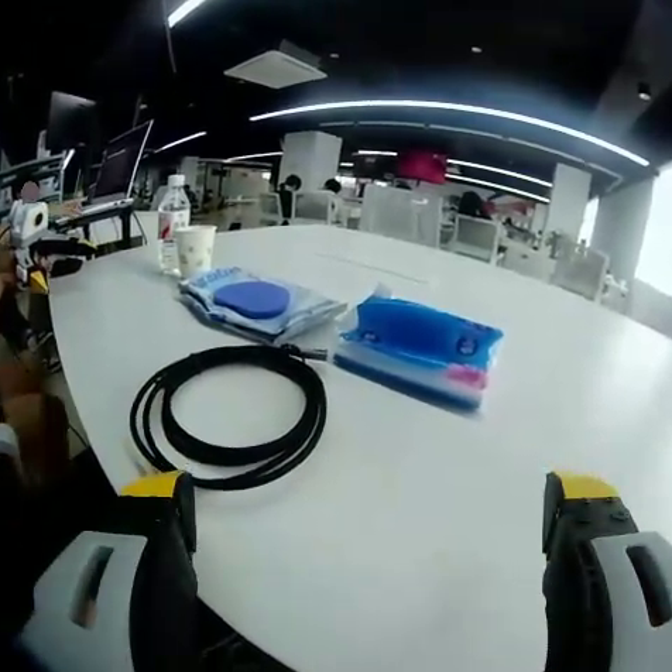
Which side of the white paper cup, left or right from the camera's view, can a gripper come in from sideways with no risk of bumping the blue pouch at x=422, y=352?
left

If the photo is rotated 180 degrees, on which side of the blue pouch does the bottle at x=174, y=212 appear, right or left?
right

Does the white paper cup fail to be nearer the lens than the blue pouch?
yes

